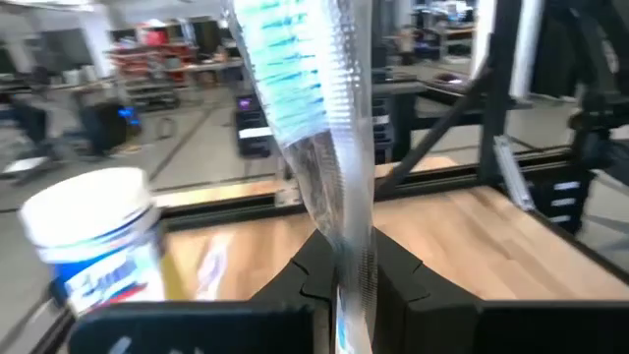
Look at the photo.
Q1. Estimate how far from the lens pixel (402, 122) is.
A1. 1073 mm.

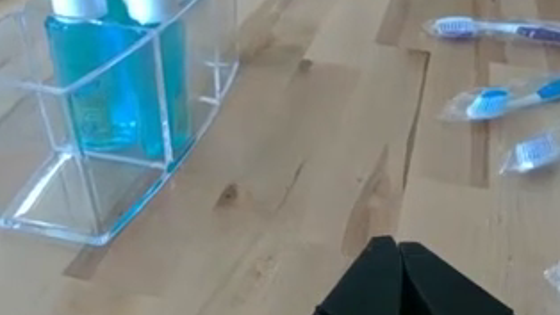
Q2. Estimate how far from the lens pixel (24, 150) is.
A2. 316 mm.

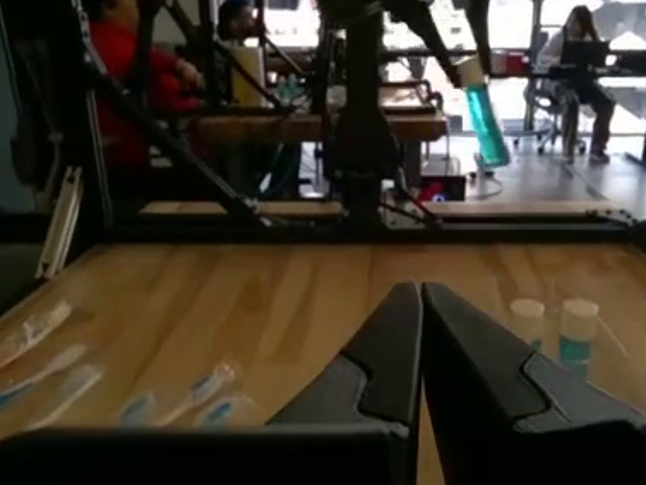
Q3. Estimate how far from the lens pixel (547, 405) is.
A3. 60 mm.

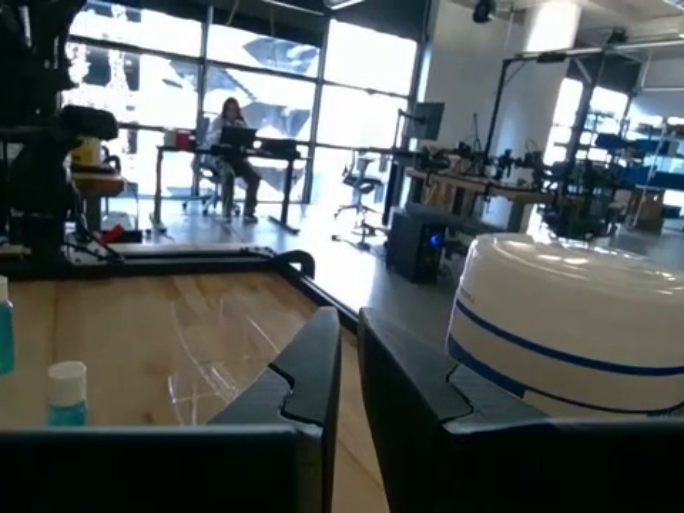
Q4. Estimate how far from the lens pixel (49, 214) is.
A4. 621 mm.

